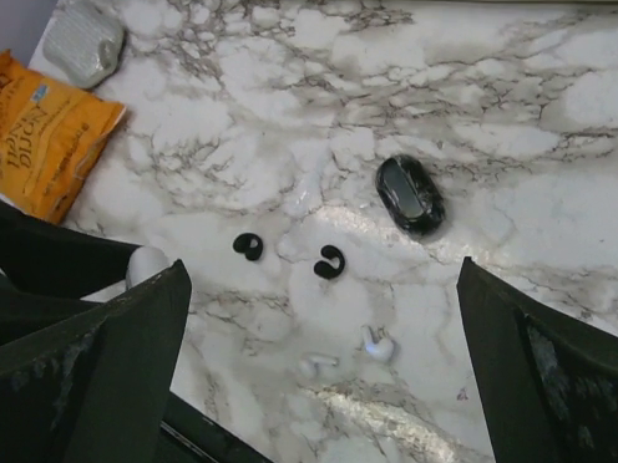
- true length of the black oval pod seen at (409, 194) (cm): 6.3
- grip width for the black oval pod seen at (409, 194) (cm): 3.8
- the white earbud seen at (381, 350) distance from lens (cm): 34.8
